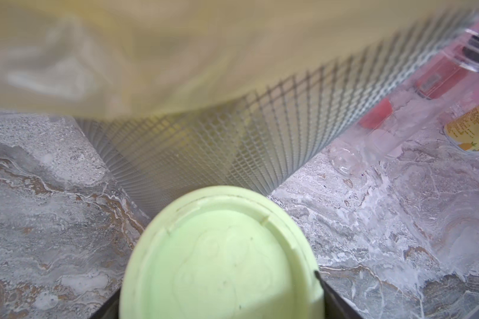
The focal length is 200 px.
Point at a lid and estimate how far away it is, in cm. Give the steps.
Pixel: (219, 270)
Opposite edges: (125, 270), (318, 270)
Size in pixels = 318 − 125 = 193 px
Real size ≈ 7.2 cm
Distance from the camera = focal length × real size ÷ size in pixels = 200 × 7.2 ÷ 193 = 7.5 cm
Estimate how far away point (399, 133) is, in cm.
38.3
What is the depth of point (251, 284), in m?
0.076
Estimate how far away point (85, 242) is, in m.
0.196
